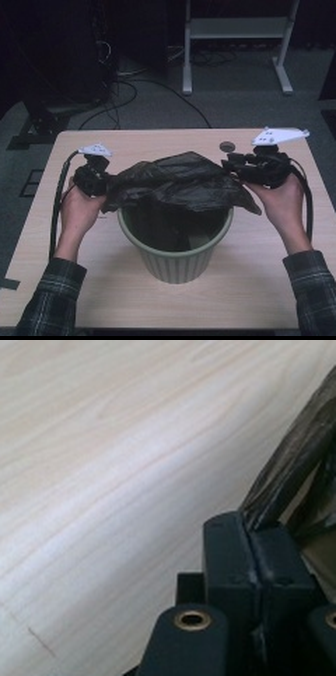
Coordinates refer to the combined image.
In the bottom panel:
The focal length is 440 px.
Which one is farther, camera-wise: point (327, 675) or point (231, 379)? Return JSON.
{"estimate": "point (231, 379)"}
What's the z-distance of point (269, 367) from the camera? [mm] Return JSON.
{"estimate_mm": 361}
How far would I have to move to get from point (269, 367) to point (123, 402) in a straight line? [mm] Return JSON.
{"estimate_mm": 131}
Tell me if point (249, 619) is beyond 34 millimetres from the camera. Return JSON.
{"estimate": true}
How far away does point (135, 656) sit from the point where this was shot? [mm] Return JSON.
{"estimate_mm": 218}
In this photo, does point (172, 412) lie less than 400 millimetres from the point the shot was taken from? Return JSON.
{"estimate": true}
